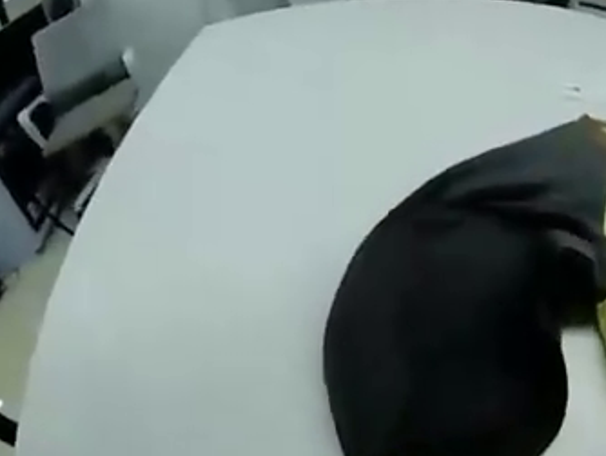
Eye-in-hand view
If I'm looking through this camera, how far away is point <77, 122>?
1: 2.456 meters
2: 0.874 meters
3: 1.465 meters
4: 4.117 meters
3

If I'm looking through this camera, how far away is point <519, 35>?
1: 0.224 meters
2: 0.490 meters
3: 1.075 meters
2

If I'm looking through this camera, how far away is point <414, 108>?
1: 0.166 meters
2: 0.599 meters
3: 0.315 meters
3

